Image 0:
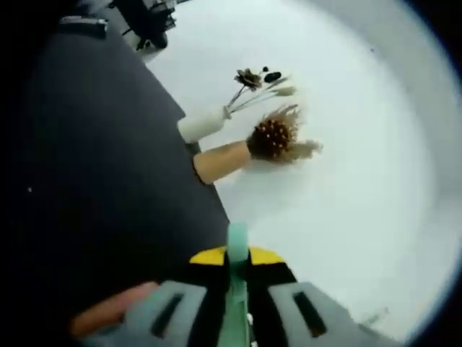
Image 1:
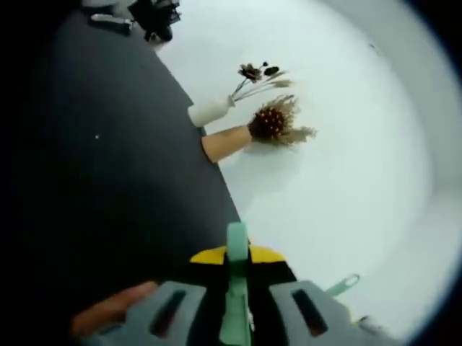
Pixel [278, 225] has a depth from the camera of 54.9 centimetres.
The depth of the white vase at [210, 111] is 41.2 centimetres.
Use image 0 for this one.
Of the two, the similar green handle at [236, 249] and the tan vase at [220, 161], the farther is the tan vase.
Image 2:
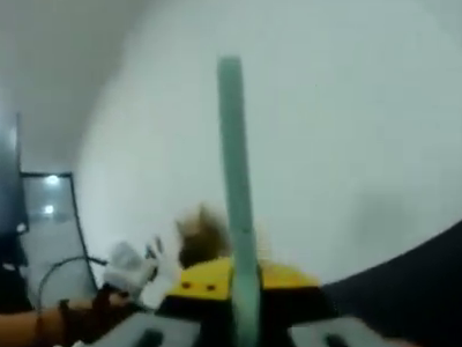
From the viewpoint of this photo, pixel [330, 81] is 55.2 centimetres away.
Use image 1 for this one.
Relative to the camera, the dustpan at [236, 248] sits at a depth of 9.4 centimetres.
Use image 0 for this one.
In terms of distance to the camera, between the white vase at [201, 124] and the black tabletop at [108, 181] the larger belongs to the white vase.
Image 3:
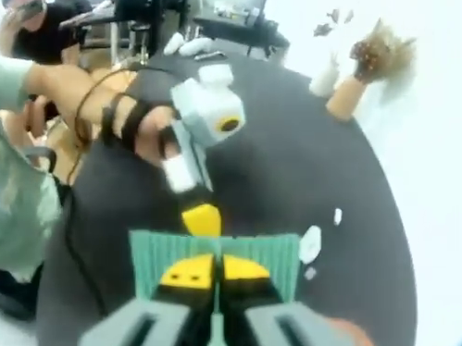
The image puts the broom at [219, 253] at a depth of 11.7 centimetres.
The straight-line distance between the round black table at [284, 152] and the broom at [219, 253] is 26.9 centimetres.
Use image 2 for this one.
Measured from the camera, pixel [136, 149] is 122.4 centimetres away.
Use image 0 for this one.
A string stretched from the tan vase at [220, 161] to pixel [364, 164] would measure 58.7 centimetres.
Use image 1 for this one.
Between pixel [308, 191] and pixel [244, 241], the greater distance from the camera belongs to pixel [308, 191].
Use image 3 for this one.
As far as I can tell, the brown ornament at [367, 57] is 33.3 centimetres from the camera.
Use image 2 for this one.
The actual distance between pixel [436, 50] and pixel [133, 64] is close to 147.2 centimetres.
